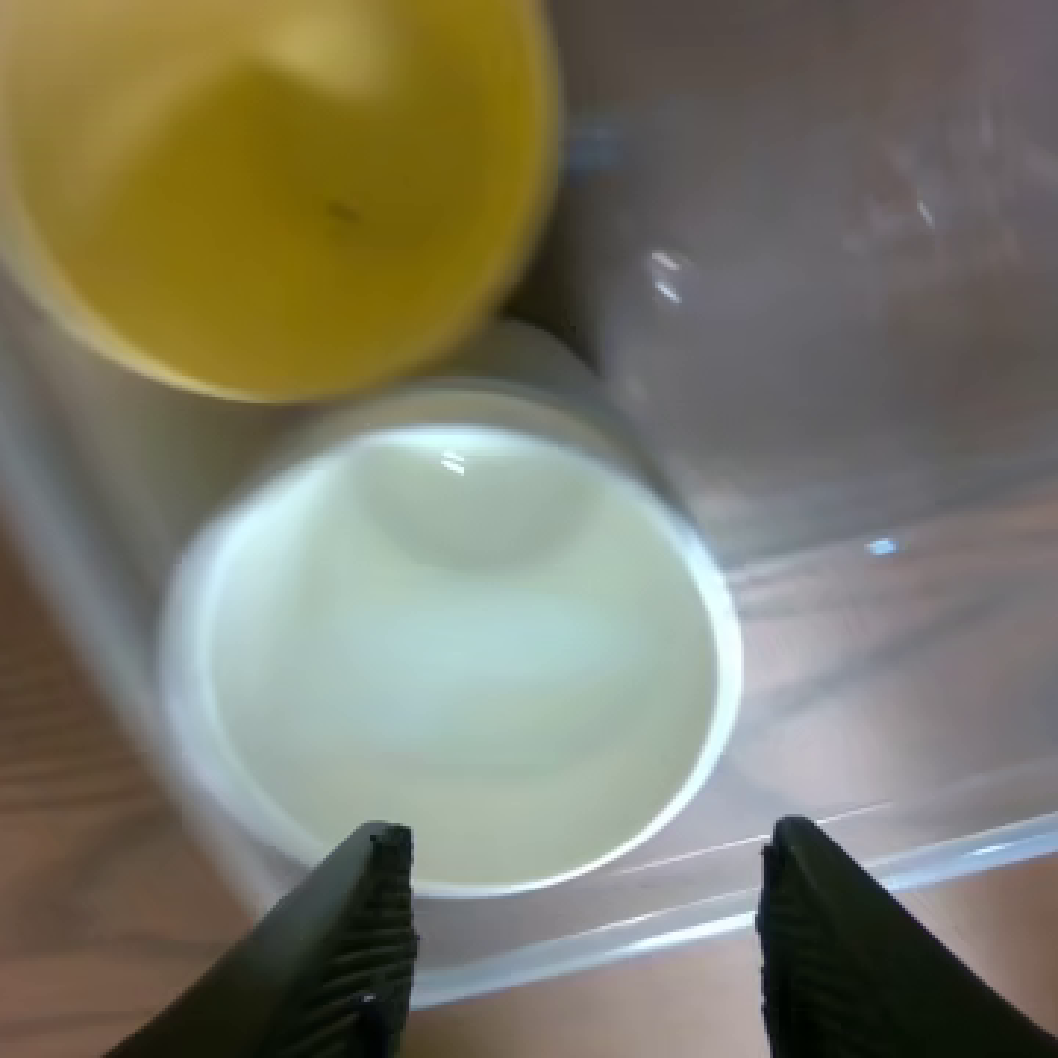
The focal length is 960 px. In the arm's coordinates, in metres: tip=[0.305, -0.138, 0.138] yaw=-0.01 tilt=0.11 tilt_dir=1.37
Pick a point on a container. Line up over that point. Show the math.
Container: at (1018, 268)
Where the gripper would land: (550, 464)
Offset right in the picture ≈ 0.107 m
Offset up in the picture ≈ 0.047 m
Picture right, in the arm's axes = (cos(yaw), sin(yaw)) = (cos(-0.01), sin(-0.01)) = (1.000, -0.010)
Picture up, in the arm's axes = (-sin(yaw), cos(yaw)) = (0.010, 1.000)
Move = offset right · picture right + offset up · picture up = 0.107 · (1.000, -0.010) + 0.047 · (0.010, 1.000) = (0.107, 0.046) m
New position = tip + move = (0.305, -0.138) + (0.107, 0.046) = (0.412, -0.092) m
Distance to move = √(0.107² + 0.046²) = 0.116 m
Lined up before moving (within 0.02 m)? 0.116 ≥ 0.02, so no
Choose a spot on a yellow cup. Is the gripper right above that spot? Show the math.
Yellow cup: at (260, 166)
Where the gripper would land: (550, 464)
Offset right in the picture ≈ -0.061 m
Offset up in the picture ≈ 0.067 m
Picture right, in the arm's axes = (cos(yaw), sin(yaw)) = (cos(-0.01), sin(-0.01)) = (1.000, -0.010)
Picture up, in the arm's axes = (-sin(yaw), cos(yaw)) = (0.010, 1.000)
Move = offset right · picture right + offset up · picture up = -0.061 · (1.000, -0.010) + 0.067 · (0.010, 1.000) = (-0.060, 0.068) m
New position = tip + move = (0.305, -0.138) + (-0.060, 0.068) = (0.245, -0.070) m
Distance to move = √((-0.060)² + 0.068²) = 0.091 m
Lined up (within 0.02 m)? 0.091 ≥ 0.02, so no
